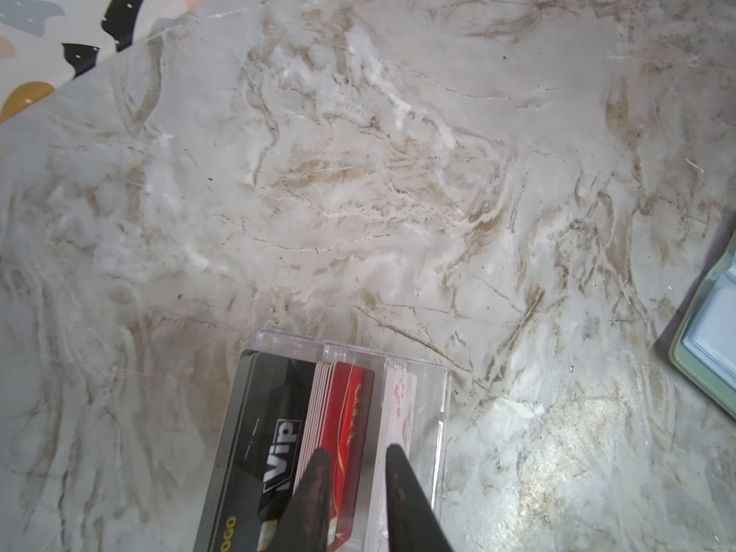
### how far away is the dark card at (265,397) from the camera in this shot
about 0.140 meters

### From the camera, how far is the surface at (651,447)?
about 0.211 meters

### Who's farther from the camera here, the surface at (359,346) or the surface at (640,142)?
the surface at (640,142)

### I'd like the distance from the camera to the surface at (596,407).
about 0.215 meters

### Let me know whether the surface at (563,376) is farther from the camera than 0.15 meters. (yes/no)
yes

